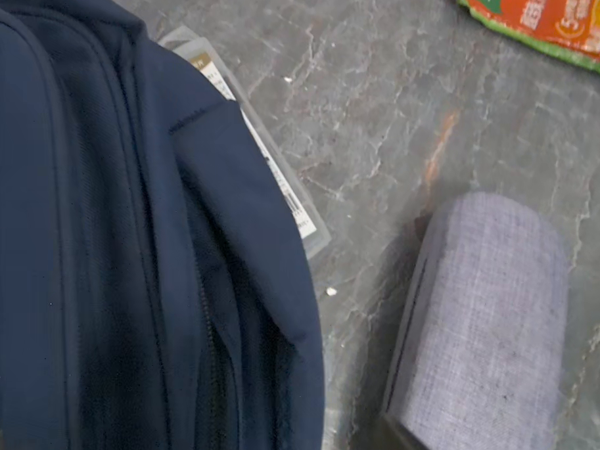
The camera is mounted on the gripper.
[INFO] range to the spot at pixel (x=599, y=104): 31.5 cm
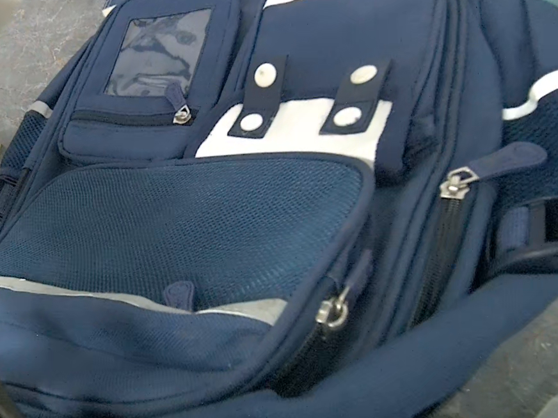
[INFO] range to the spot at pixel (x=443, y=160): 21.9 cm
